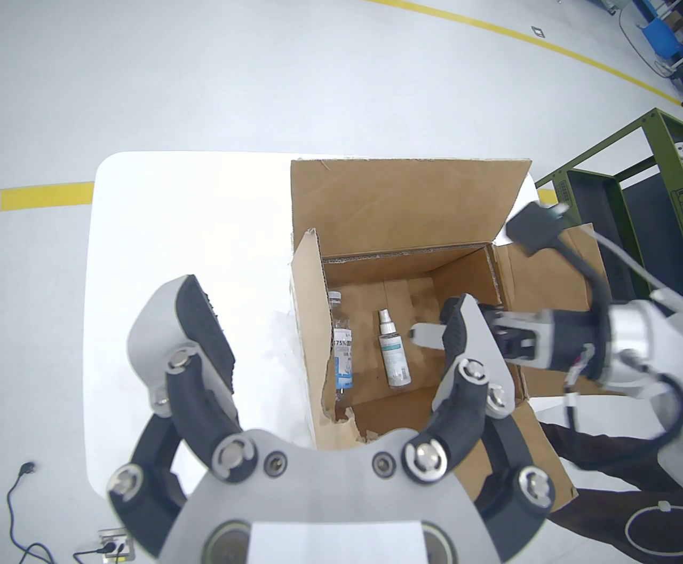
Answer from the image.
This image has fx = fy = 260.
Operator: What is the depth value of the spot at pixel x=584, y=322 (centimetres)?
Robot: 20.3 cm or so.
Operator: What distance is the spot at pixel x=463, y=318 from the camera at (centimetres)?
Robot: It's about 10.3 cm away.
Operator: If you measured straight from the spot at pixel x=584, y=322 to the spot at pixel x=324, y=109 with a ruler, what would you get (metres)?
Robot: 1.506 m
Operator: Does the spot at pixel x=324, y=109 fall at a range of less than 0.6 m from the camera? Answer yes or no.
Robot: No
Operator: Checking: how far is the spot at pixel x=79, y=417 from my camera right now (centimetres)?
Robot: 84.3 cm from the camera.
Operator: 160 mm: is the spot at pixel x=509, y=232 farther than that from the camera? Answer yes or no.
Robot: Yes
